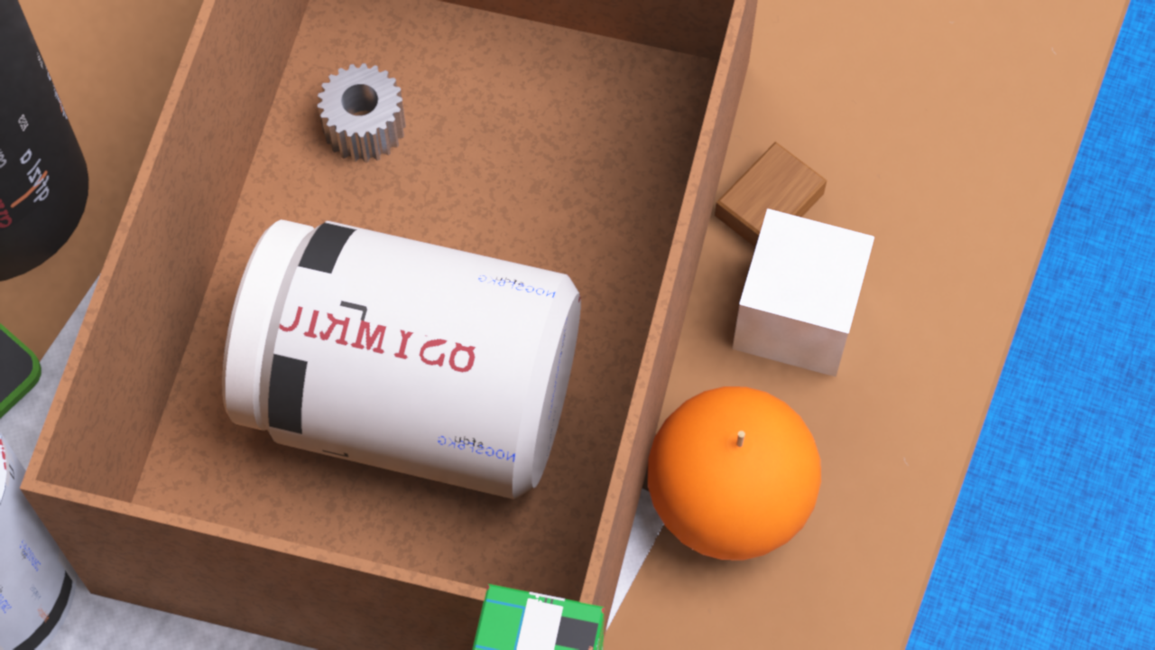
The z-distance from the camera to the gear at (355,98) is 92.9 centimetres.
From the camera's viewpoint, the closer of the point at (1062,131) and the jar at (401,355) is the jar at (401,355).
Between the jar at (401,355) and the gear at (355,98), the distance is 17.2 centimetres.
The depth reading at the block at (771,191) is 91.2 centimetres.
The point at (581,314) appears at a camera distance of 90.0 centimetres.
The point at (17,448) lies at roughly 87.8 centimetres from the camera.
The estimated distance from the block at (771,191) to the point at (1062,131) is 13.5 centimetres.
